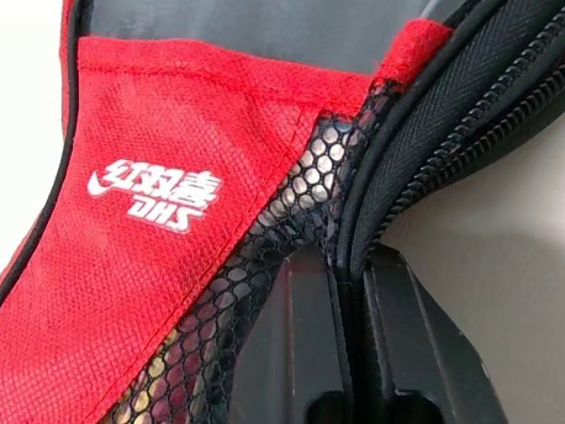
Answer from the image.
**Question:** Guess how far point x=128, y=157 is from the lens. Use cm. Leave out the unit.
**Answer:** 12.4

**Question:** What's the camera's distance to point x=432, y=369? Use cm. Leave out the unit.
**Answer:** 6.1

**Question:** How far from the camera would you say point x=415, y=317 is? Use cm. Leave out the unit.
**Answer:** 6.8

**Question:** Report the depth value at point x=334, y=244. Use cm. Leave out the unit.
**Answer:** 8.1

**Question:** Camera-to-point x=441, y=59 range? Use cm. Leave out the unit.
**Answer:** 7.6

